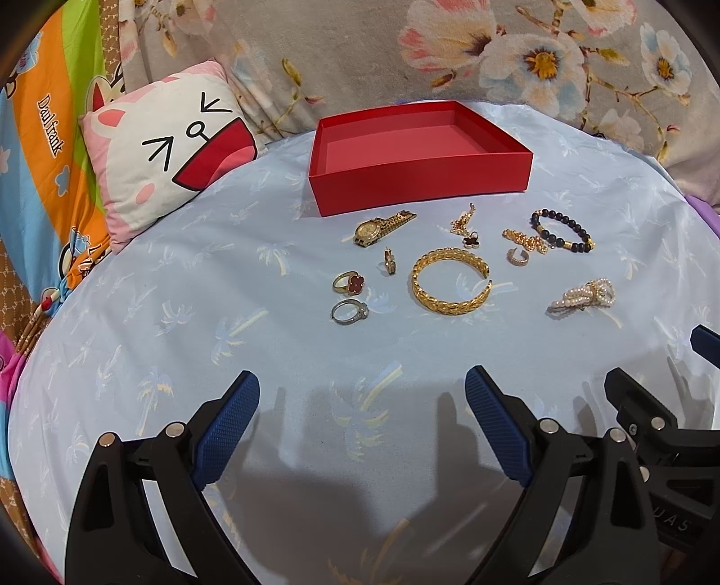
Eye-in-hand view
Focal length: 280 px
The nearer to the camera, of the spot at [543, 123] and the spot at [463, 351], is the spot at [463, 351].
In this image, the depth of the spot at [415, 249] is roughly twenty-two centimetres.
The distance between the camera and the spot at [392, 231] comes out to twenty-four centimetres.
